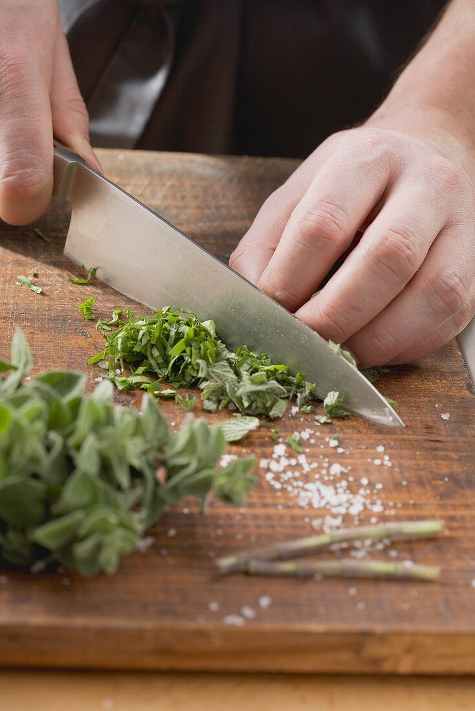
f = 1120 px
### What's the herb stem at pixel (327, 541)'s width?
0.5 centimeters

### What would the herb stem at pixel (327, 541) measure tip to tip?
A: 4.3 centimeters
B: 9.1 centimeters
B

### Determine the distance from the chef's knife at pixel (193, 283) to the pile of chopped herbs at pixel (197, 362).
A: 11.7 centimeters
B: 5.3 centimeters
B

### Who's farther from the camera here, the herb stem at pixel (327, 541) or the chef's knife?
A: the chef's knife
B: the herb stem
A

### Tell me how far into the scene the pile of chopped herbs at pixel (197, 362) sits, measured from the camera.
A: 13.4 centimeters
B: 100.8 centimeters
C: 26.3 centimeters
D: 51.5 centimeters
D

